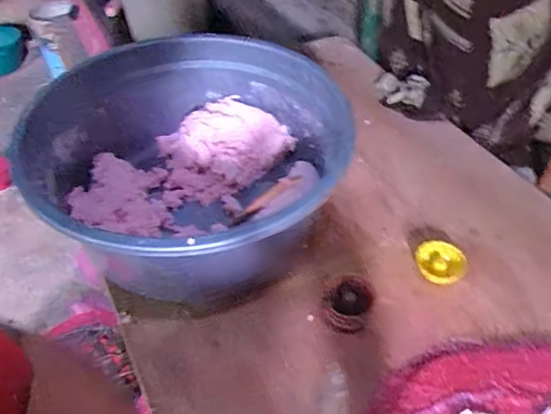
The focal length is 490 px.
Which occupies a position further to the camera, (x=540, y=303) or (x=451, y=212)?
(x=451, y=212)

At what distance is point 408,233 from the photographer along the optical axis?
700mm

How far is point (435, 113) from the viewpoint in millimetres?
912

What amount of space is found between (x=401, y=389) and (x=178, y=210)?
1.314ft

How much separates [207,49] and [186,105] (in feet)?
0.343

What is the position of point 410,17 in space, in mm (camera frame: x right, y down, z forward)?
(269, -374, 966)

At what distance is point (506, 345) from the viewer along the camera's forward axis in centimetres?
57.6

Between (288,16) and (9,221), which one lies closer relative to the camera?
(288,16)

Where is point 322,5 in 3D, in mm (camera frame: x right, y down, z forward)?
(150, -636, 1545)

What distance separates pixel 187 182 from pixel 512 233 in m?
0.489

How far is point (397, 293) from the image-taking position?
62.6 centimetres

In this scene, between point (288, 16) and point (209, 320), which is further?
point (288, 16)

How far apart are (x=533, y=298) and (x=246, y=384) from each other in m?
0.386

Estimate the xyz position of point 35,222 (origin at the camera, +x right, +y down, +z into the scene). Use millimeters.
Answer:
(-916, 60, 1863)

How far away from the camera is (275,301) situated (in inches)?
24.61

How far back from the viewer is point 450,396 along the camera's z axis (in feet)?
1.718

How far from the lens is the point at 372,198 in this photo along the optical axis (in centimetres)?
76.9

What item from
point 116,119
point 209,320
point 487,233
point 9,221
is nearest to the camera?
point 209,320

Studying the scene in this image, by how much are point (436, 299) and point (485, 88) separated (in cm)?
40.2

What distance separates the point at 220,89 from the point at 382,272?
0.384m

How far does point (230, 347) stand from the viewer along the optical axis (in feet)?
1.977

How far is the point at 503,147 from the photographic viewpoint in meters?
0.843

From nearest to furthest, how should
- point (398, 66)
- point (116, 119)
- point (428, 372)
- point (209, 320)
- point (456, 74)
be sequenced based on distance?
point (428, 372) → point (209, 320) → point (116, 119) → point (456, 74) → point (398, 66)
